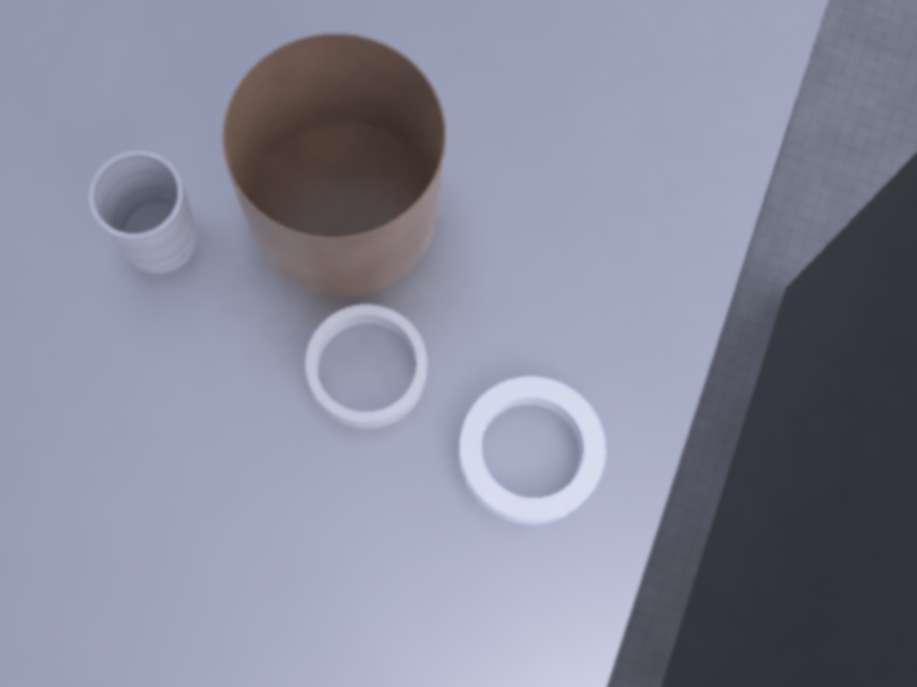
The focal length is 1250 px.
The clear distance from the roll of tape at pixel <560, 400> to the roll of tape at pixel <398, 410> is 40 millimeters.
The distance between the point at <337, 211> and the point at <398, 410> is 175 millimeters.
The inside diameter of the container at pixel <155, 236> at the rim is 61 millimeters.
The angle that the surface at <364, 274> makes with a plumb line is 1 degree.
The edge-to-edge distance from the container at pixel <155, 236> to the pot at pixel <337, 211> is 36 millimeters.
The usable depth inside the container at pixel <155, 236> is 84 millimeters.
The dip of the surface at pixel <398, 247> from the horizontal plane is 89 degrees.
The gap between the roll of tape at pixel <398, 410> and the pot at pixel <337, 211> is 14 millimeters.
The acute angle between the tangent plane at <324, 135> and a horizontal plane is 0 degrees.
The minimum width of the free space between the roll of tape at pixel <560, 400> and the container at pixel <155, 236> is 251 millimeters.
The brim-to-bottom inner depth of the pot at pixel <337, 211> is 135 millimeters.
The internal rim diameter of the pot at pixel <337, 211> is 152 millimeters.
